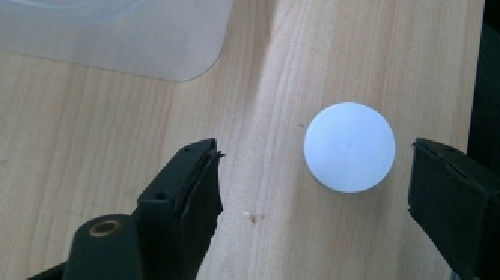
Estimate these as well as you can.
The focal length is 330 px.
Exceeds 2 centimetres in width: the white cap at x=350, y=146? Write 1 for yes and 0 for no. 1
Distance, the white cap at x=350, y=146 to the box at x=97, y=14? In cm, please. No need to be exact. 11 centimetres
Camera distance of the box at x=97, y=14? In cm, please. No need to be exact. 12 centimetres
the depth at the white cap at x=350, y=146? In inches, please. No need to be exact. 6 inches
